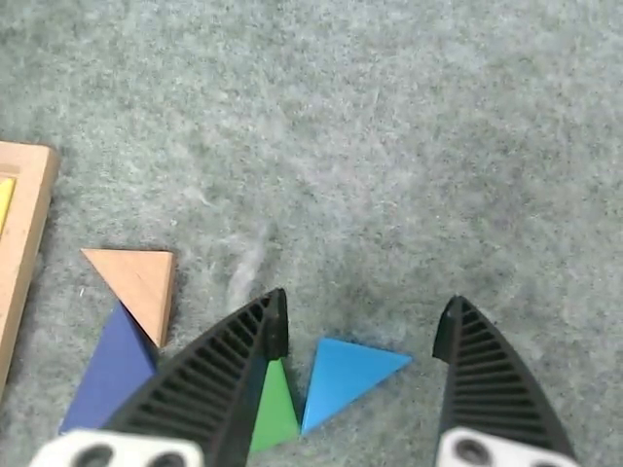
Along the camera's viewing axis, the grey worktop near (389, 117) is 20 cm out.
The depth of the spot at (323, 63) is 21 cm.
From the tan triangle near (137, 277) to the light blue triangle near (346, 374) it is 9 cm.
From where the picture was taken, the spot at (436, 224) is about 19 cm away.
